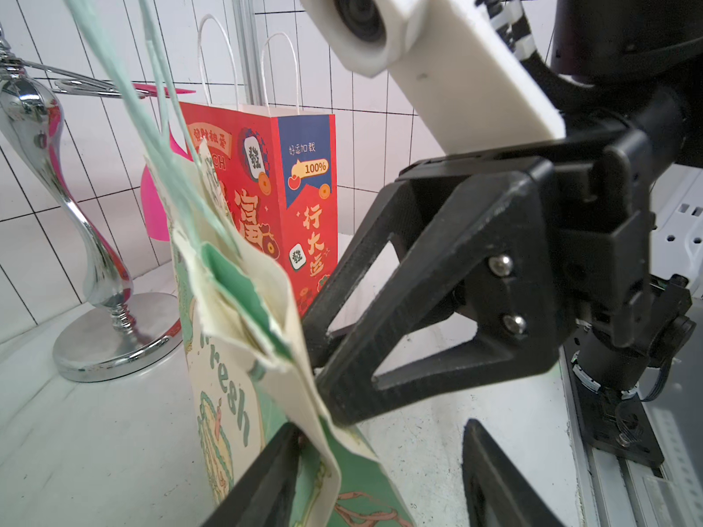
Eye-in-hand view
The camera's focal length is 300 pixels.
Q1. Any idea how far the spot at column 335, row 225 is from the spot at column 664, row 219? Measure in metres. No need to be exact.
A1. 0.38

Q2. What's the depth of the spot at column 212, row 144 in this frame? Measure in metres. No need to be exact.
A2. 0.41

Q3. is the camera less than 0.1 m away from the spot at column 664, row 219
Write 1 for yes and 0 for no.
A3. 0

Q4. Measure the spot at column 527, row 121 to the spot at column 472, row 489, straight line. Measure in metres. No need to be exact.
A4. 0.10

